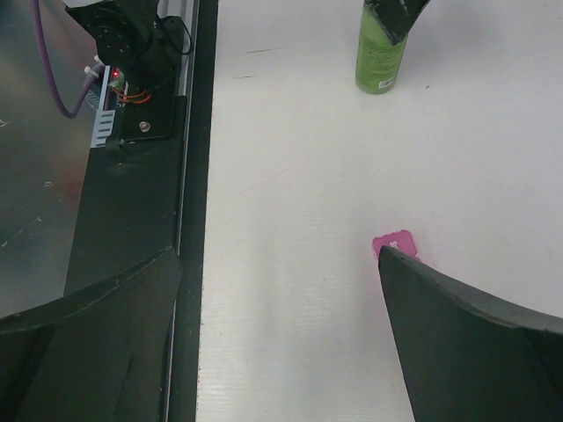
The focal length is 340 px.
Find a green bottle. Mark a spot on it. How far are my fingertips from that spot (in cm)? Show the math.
Where the fingertips would meet: at (279, 256), depth ~ 14.9 cm
Green bottle: at (380, 57), depth ~ 36.1 cm
Forward = object depth - fingertip depth = 36.1 - 14.9 = 21.2 cm
Right of the fingertips ~ 10.5 cm
Down from the fingertips ~ -18.5 cm
Distance = sqrt(forward**2 + right**2 + down**2) = sqrt(21.2**2 + 10.5**2 + (-18.5)**2) = 30.0 cm
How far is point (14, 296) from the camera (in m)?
0.401
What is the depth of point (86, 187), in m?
0.432
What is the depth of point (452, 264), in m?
0.347
